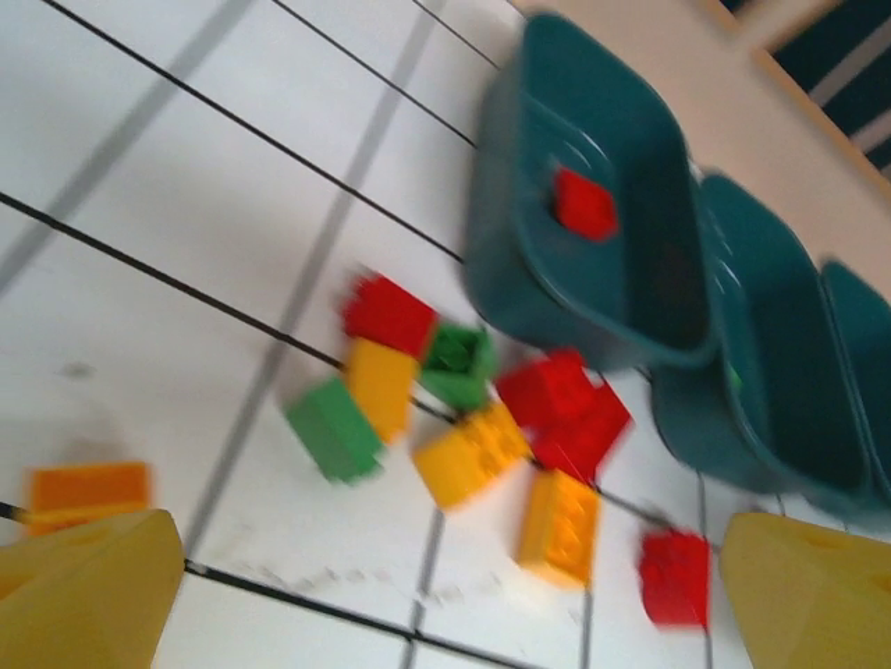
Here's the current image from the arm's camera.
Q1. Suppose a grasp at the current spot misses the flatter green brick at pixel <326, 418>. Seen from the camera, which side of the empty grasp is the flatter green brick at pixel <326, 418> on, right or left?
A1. left

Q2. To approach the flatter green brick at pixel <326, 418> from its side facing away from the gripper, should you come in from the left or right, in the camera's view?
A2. left

